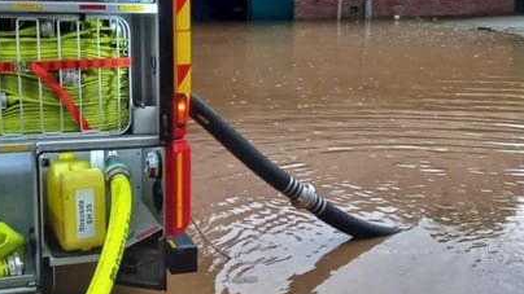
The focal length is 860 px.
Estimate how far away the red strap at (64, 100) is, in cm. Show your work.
Opposite edges: (38, 61), (82, 131)
Physical span ≈ 32.3 cm
Apparent span = √((82 − 38)² + (131 − 61)²) = 83 px
Depth = focal length × physical span ÷ apparent span = 860 × 32.3 ÷ 83 = 334.7 cm
